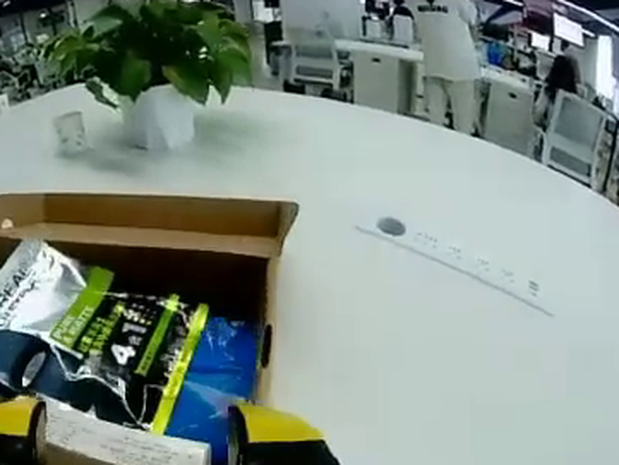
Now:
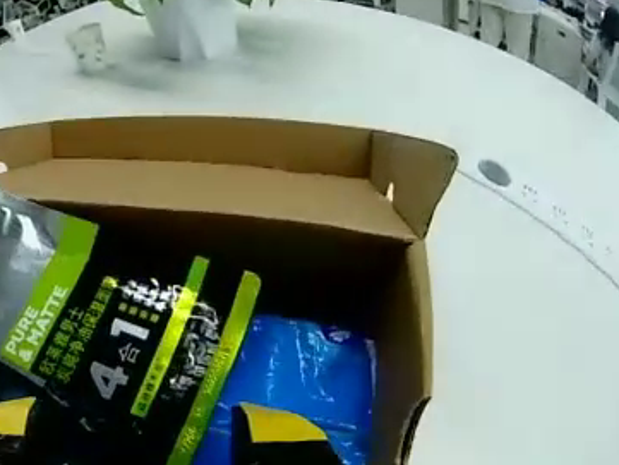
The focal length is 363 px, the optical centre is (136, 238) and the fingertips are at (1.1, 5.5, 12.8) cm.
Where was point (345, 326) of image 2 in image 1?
[241, 316]
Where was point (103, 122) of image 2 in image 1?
[86, 196]
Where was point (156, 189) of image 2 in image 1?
[125, 237]
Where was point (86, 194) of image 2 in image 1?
[80, 237]
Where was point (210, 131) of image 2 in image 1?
[163, 204]
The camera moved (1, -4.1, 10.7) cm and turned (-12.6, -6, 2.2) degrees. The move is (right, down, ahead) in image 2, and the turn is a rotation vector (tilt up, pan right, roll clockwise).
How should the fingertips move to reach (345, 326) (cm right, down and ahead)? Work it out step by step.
In image 1: (241, 316)
Lens distortion: too large to triangulate
Depth by eye ~ 13.5 cm
Right of the camera ~ 9.0 cm
Down from the camera ~ 3.8 cm
From the fingertips = (right, down, depth) - fingertips = (9.0, 3.8, 13.5) - (1.1, 5.5, 12.8) = (7.9, -1.7, 0.7) cm
Would closing now pinch that exact spot? no
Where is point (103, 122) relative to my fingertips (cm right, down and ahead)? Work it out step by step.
In image 1: (86, 196)
Lens distortion: small
With the camera's turn undone = (86, 196) rotated by (12.6, 6, -2.2) degrees = (120, 114)
Disparity in x = 120 - 103 = 17 px
Pixels from centre = 120 - 136 = -16 px
Depth = (focal length * move right - pixels from centre * move ahead) / disparity = (363 * 1 - (-16) * 10.7) / 17 = (363 - (-171.2)) / 17 = 534.2 / 17 = 31.4 cm
Right of the camera ~ -3.0 cm
Down from the camera ~ -10.4 cm
From the fingertips = (right, down, depth) - fingertips = (-3.0, -10.4, 31.4) - (1.1, 5.5, 12.8) = (-4.1, -15.9, 18.6) cm
Would closing now pinch that exact spot? no
